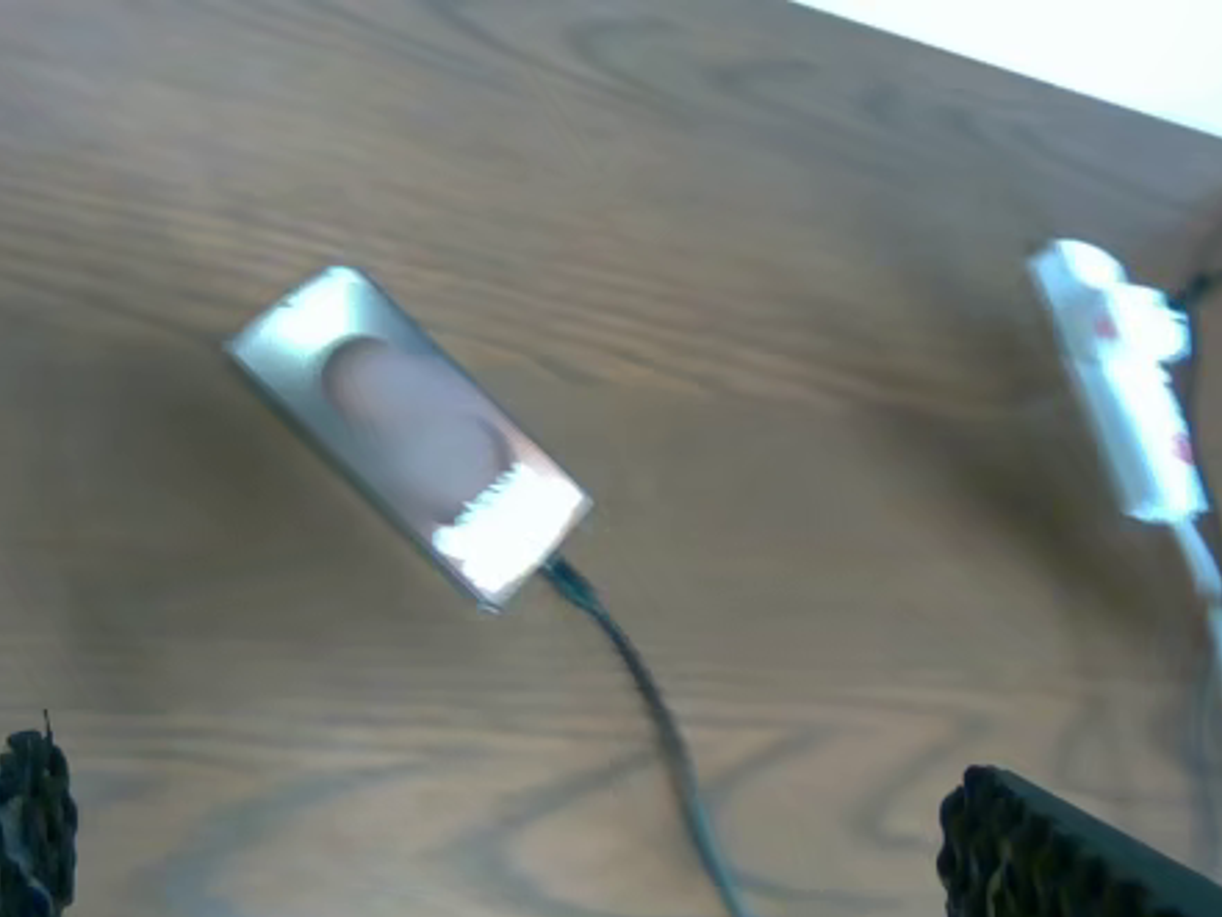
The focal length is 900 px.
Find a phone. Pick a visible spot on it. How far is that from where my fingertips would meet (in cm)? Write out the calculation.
Where the fingertips would meet: at (518, 818), depth ~ 9.5 cm
Phone: at (344, 364), depth ~ 39.7 cm
Forward = object depth - fingertip depth = 39.7 - 9.5 = 30.2 cm
Right of the fingertips ~ -8.0 cm
Down from the fingertips ~ -9.3 cm
Straight-line distance = sqrt(forward**2 + right**2 + down**2) = sqrt(30.2**2 + (-8.0)**2 + (-9.3)**2) = 32.6 cm
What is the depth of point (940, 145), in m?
0.67
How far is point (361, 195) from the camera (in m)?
0.45
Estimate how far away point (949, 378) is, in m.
0.57
